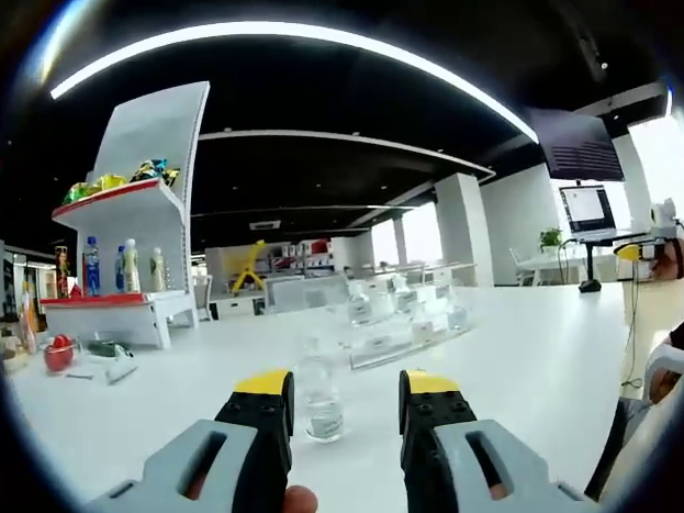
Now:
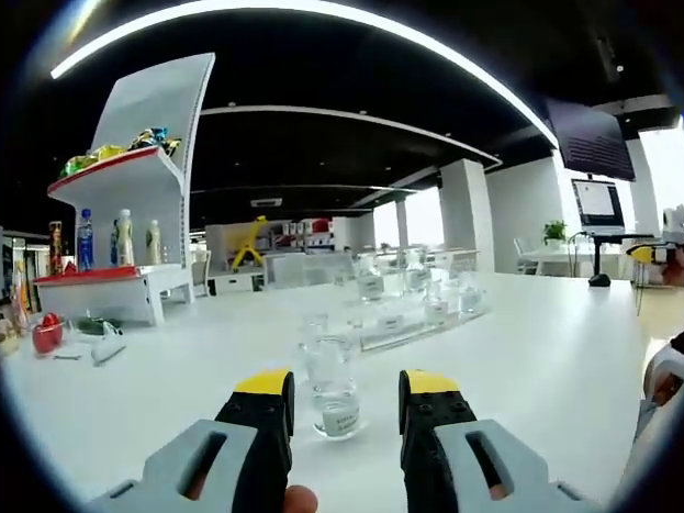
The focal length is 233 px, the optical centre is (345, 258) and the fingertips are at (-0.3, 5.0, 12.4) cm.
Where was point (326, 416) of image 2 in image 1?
[314, 422]
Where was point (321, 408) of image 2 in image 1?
[310, 415]
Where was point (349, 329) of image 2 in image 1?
[339, 349]
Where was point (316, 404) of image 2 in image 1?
[307, 413]
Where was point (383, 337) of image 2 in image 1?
[372, 356]
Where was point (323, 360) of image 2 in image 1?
[311, 376]
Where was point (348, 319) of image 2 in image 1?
[339, 340]
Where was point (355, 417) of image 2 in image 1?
[338, 423]
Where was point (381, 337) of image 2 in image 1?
[370, 356]
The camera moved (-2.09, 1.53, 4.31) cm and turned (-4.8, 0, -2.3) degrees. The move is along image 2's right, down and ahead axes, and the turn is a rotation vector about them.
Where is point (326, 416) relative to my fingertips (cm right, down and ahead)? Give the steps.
Same point in image 1: (314, 422)
Lens distortion: too large to triangulate
Depth by eye ≈ 15.6 cm
Right of the camera ≈ -1.6 cm
Down from the camera ≈ 12.8 cm
Offset = (right, down, depth) - fingertips = (-1.6, 12.8, 15.6) - (-0.3, 5.0, 12.4) = (-1.3, 7.8, 3.2) cm
Would the fingertips close on that exact spot? no
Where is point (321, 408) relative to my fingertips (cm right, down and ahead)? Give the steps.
Same point in image 1: (310, 415)
Lens distortion: too large to triangulate
Depth by eye ≈ 16.1 cm
Right of the camera ≈ -2.0 cm
Down from the camera ≈ 12.2 cm
Offset = (right, down, depth) - fingertips = (-2.0, 12.2, 16.1) - (-0.3, 5.0, 12.4) = (-1.7, 7.2, 3.7) cm
Would the fingertips close on that exact spot? no
